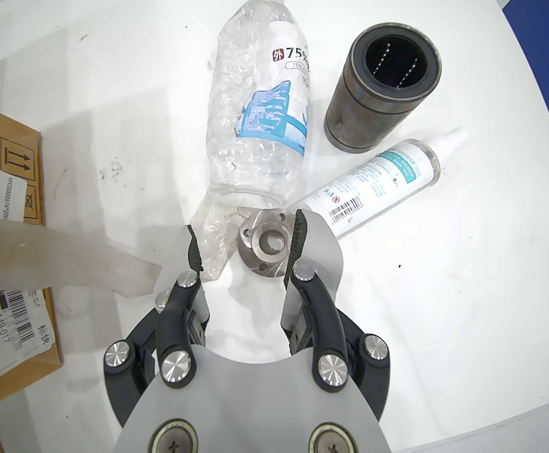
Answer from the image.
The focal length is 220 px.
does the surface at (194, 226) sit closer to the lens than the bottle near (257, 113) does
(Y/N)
N
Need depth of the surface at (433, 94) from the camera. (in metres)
Depth: 0.184 metres.
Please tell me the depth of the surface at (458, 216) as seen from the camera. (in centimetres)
I'd say 17.6 centimetres.
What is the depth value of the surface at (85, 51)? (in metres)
Roughly 0.198 metres from the viewpoint.
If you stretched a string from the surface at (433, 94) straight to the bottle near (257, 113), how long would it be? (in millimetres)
I get 171 millimetres.
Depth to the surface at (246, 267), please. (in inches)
Close to 7.1 inches.
